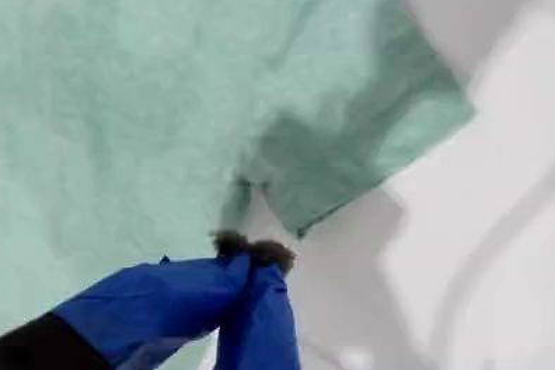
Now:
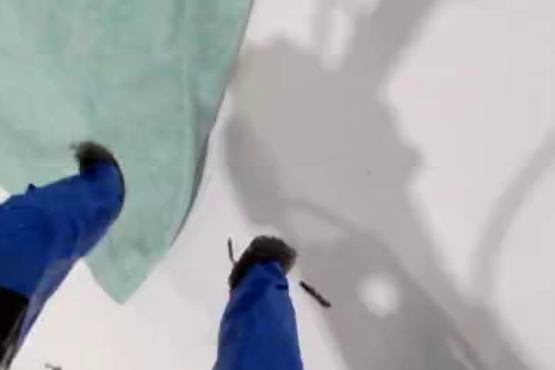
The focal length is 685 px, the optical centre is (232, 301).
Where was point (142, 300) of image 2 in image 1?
out of view
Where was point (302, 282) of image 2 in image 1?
out of view
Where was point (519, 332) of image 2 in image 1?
out of view
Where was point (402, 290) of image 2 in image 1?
out of view
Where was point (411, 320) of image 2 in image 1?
out of view
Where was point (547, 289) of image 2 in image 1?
out of view
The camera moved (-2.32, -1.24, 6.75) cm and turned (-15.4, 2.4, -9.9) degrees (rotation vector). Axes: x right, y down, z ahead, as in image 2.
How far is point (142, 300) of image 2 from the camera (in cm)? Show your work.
Same point in image 1: out of view, so can't triangulate
Depth by eye ≈ 32.5 cm
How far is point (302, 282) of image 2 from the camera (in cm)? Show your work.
Same point in image 1: out of view, so can't triangulate
Depth by eye ≈ 28.3 cm
